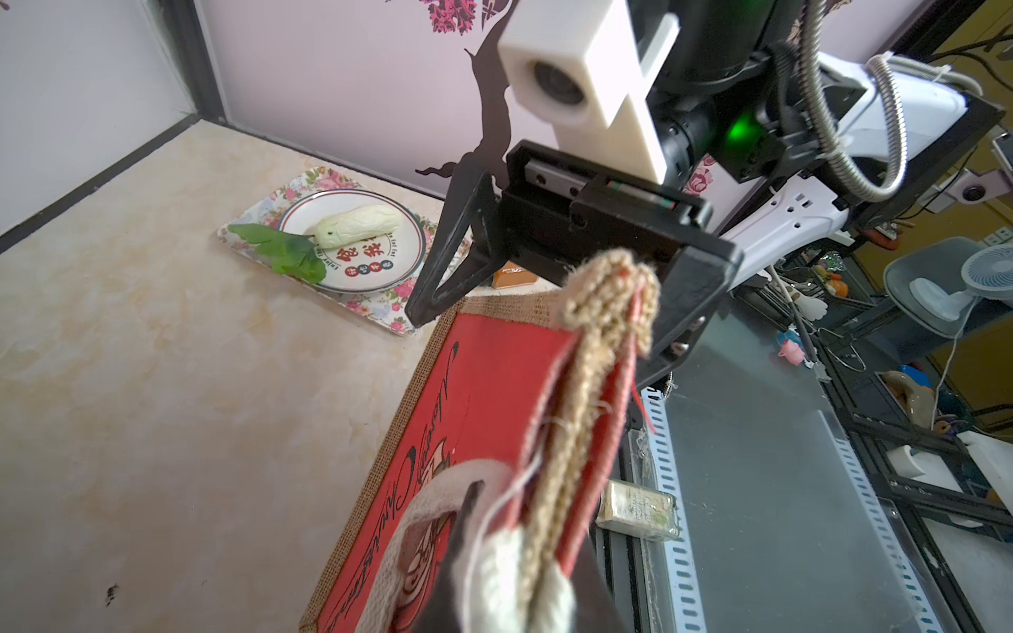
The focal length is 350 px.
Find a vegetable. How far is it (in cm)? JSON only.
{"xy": [371, 220], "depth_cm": 51.6}
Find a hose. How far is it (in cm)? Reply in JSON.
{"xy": [810, 34], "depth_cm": 17.0}
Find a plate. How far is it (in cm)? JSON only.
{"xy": [371, 265], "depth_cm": 52.0}
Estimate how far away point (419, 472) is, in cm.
14.4
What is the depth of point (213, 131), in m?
0.597
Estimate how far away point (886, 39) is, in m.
0.513
